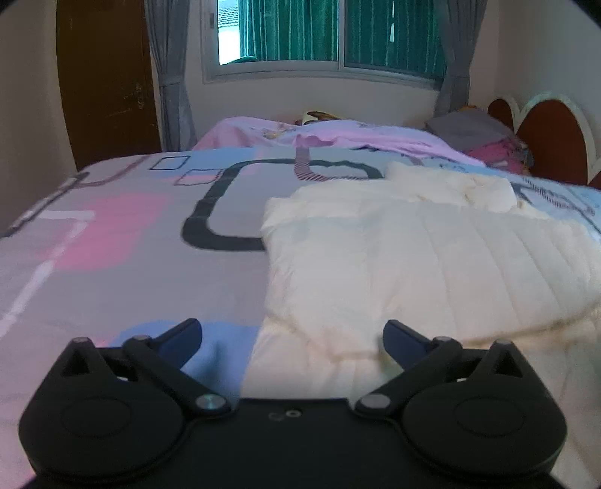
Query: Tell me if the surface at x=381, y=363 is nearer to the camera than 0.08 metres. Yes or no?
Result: no
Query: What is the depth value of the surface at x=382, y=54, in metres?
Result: 1.445 metres
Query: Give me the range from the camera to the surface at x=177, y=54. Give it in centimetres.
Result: 126.8 centimetres
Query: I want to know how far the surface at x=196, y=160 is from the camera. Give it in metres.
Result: 0.488 metres
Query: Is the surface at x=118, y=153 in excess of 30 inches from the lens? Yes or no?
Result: yes
